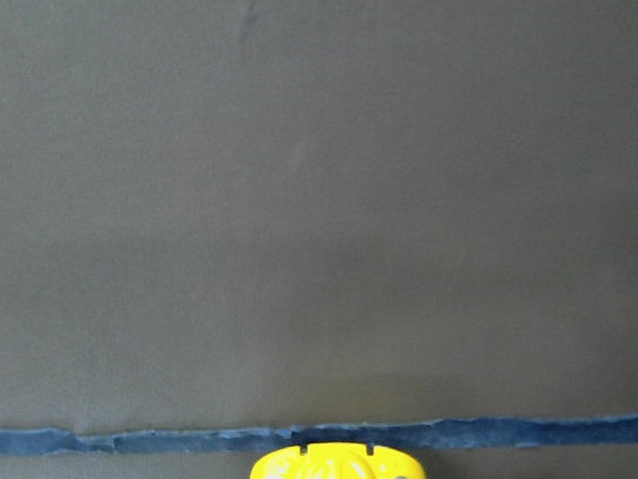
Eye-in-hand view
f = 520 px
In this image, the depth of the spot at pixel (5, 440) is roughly 15.1 cm.
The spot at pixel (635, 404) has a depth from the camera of 13.6 cm.
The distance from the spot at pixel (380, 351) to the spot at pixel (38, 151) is 9.9 cm.
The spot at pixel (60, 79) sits 12.2 cm from the camera.
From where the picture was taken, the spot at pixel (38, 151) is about 12.7 cm away.
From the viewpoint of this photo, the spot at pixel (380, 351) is 13.6 cm away.
